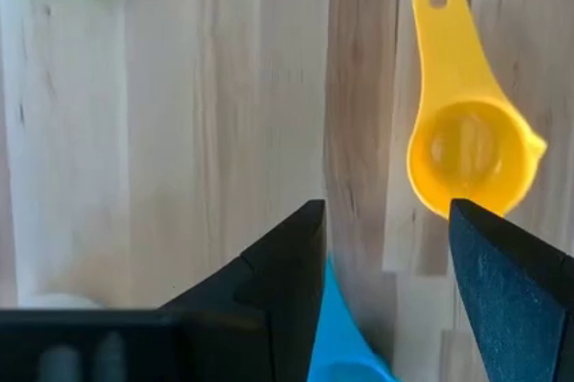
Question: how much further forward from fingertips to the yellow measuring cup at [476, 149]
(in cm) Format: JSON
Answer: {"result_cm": 17}

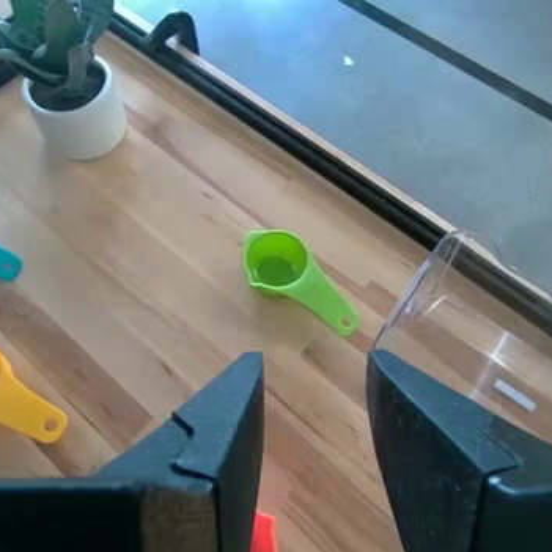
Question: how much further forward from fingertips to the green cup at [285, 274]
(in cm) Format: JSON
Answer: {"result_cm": 41}

